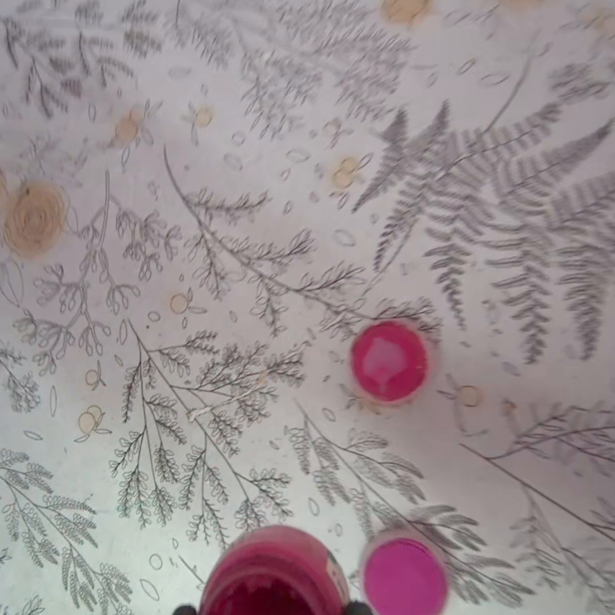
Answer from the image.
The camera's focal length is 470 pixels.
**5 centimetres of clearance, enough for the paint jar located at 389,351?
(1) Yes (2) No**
1

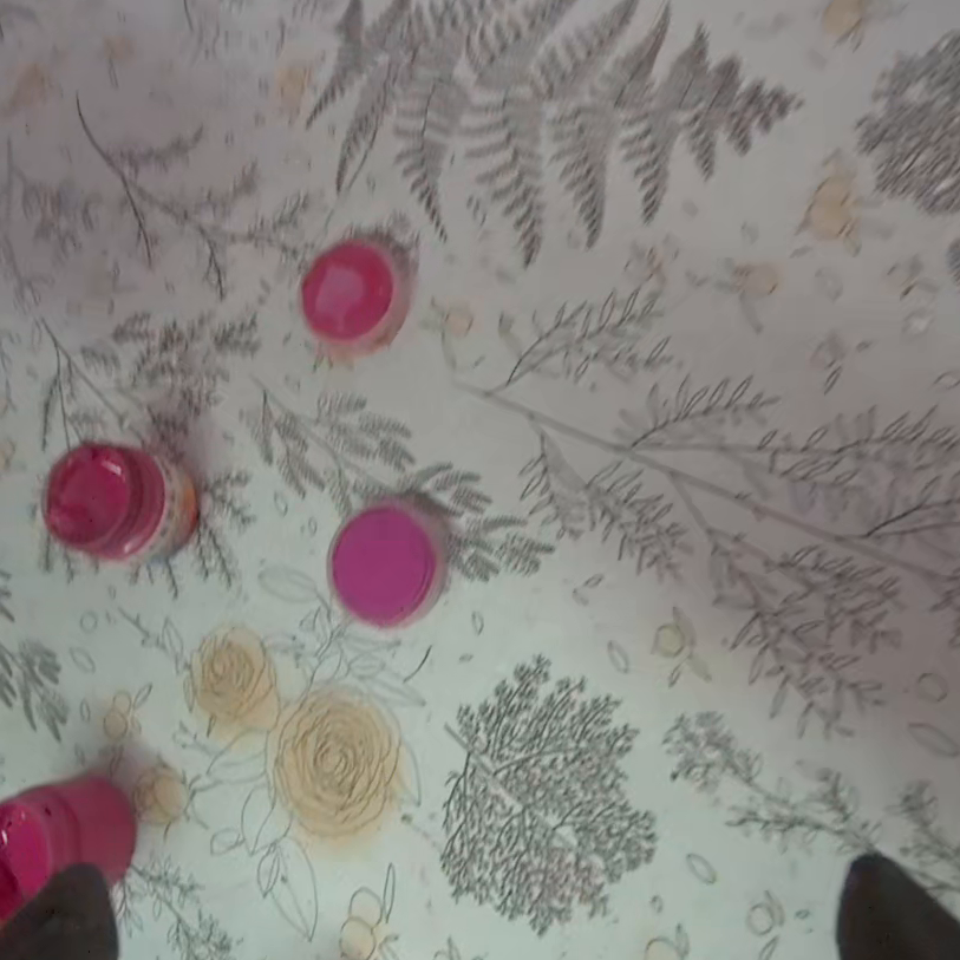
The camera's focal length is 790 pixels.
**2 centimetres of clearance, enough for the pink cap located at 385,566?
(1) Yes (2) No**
2

